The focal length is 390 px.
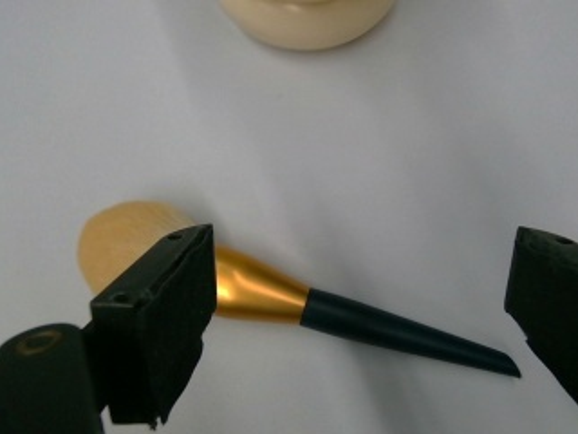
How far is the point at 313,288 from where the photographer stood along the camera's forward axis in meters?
0.171

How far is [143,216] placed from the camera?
16.0cm

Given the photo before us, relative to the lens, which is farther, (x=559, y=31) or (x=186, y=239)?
(x=559, y=31)

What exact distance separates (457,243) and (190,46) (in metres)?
0.171

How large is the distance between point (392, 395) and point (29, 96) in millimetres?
228

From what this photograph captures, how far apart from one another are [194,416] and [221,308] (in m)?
0.049

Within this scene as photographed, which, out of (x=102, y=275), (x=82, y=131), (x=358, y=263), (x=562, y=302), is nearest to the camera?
(x=562, y=302)

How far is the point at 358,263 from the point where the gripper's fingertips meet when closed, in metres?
0.073

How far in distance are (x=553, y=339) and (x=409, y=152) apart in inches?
5.19

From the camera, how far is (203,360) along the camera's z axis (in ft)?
0.575

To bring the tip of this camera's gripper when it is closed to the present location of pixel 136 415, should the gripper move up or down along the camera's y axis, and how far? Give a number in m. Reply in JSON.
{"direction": "down", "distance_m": 0.027}

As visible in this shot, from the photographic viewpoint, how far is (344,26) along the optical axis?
187 mm

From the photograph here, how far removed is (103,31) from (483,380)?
25.7 cm

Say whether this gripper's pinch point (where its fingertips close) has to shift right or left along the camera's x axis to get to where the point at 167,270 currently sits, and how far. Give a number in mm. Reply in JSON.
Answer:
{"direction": "left", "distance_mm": 41}

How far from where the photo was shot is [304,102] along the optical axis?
202 millimetres

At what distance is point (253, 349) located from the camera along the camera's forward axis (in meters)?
0.175

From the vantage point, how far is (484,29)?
0.686ft

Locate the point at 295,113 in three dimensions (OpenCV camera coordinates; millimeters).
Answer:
(4, -53, 201)

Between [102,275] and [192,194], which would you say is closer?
[102,275]

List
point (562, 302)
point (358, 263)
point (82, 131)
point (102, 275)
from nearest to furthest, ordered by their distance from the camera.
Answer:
point (562, 302), point (102, 275), point (358, 263), point (82, 131)

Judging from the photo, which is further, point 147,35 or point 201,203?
point 147,35

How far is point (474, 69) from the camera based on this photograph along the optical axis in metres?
0.204

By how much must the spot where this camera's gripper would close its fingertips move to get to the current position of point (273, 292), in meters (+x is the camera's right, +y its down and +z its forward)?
(-0.025, 0.024, 0.053)

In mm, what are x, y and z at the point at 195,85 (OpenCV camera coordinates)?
(-48, -68, 207)

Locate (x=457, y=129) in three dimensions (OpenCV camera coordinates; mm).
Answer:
(87, -45, 196)

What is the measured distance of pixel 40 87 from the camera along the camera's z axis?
0.693 feet

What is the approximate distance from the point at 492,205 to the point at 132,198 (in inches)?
6.87
